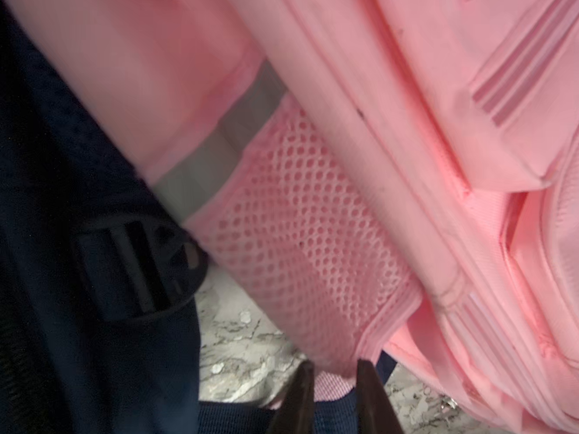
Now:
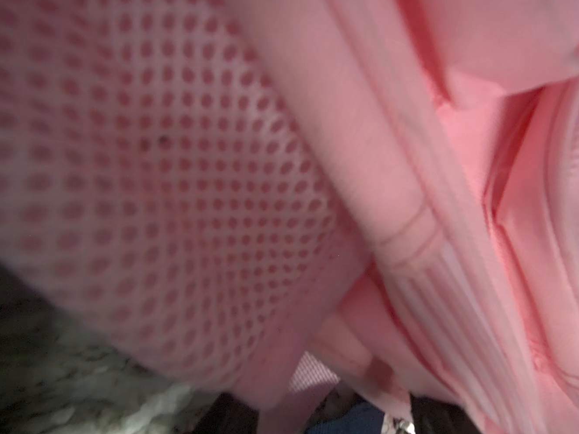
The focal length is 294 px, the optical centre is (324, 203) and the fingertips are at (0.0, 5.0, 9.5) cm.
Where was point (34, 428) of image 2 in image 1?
[202, 375]
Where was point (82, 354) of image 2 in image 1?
[227, 327]
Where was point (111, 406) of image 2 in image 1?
[244, 363]
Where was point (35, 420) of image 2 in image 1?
[202, 370]
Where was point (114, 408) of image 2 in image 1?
[246, 364]
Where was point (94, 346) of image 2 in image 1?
[234, 322]
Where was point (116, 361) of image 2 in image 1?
[247, 332]
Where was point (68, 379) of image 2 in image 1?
[220, 344]
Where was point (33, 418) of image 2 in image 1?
[202, 368]
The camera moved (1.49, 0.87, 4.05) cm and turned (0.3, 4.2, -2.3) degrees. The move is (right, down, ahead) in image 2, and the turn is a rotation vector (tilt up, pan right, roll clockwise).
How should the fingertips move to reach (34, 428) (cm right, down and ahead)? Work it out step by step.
Match in image 1: (202, 375)
Lens distortion: small
Without the rotation = (202, 375) rotated by (-0.3, -4.2, 2.3) degrees = (168, 377)
Disparity in x = 168 − 34 = 134 px
Pixels from centre = 168 − 324 = -156 px
Depth = (focal length × move right − pixels from centre × move ahead) ÷ disparity = (294 × 1.49 − (-156) × 4.05) ÷ 134 = (438.06 − (-631.8)) ÷ 134 = 1069.86 ÷ 134 = 8.0 cm
Right of the camera ≈ -7.9 cm
Down from the camera ≈ 5.7 cm
From the fingertips = (right, down, depth) − fingertips = (-7.9, 5.7, 8.0) − (0.0, 5.0, 9.5) = (-7.9, 0.7, -1.5) cm
Would closing now pinch that exact spot? no
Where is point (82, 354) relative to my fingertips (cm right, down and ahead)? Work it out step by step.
Match in image 1: (227, 327)
Lens distortion: small
Without the rotation = (227, 327) rotated by (-0.3, -4.2, 2.3) degrees = (197, 328)
Disparity in x = 197 − 82 = 115 px
Pixels from centre = 197 − 324 = -127 px
Depth = (focal length × move right − pixels from centre × move ahead) ÷ disparity = (294 × 1.49 − (-127) × 4.05) ÷ 115 = (438.06 − (-514.35)) ÷ 115 = 952.41 ÷ 115 = 8.3 cm
Right of the camera ≈ -6.9 cm
Down from the camera ≈ 4.0 cm
From the fingertips = (right, down, depth) − fingertips = (-6.9, 4.0, 8.3) − (0.0, 5.0, 9.5) = (-6.9, -1.0, -1.2) cm
Would closing now pinch that exact spot? no
